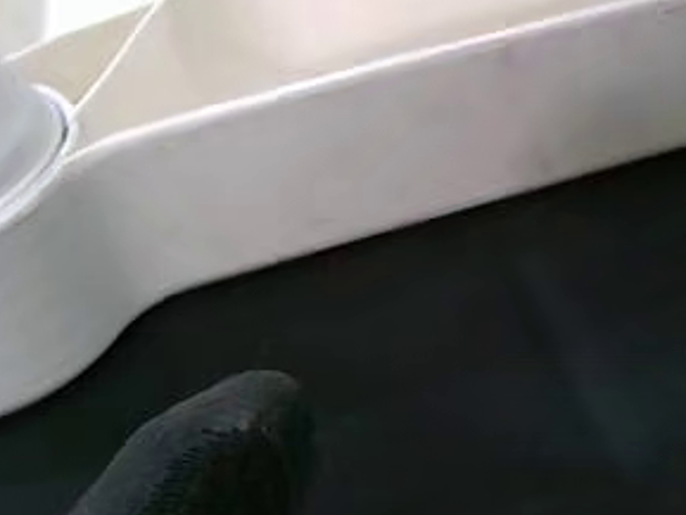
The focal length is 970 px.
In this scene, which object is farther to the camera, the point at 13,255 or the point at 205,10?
the point at 205,10

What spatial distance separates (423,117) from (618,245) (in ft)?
0.148

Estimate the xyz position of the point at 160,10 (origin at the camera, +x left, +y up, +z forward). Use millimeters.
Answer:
(34, 48, 200)

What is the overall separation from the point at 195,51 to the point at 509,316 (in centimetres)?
8.6

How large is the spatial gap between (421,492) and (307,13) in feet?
0.352

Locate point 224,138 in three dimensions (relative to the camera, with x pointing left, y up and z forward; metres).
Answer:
(0.019, 0.020, 0.171)

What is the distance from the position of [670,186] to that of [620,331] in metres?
0.041

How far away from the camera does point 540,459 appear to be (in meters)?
0.153

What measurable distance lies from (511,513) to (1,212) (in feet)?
0.302

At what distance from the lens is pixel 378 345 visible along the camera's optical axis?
0.176 meters

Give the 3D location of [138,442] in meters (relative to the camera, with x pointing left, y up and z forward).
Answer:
(0.016, -0.015, 0.083)

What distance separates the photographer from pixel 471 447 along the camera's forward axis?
157 millimetres

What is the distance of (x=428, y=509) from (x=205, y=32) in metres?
0.110

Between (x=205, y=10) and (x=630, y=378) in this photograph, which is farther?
(x=205, y=10)

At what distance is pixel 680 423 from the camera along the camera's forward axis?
0.151 meters

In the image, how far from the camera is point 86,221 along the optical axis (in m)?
0.172

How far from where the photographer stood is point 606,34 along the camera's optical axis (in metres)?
0.170

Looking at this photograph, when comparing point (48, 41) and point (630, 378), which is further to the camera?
point (48, 41)

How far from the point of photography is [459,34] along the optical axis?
21.7 centimetres

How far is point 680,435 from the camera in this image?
0.492ft

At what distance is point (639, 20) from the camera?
0.169 m
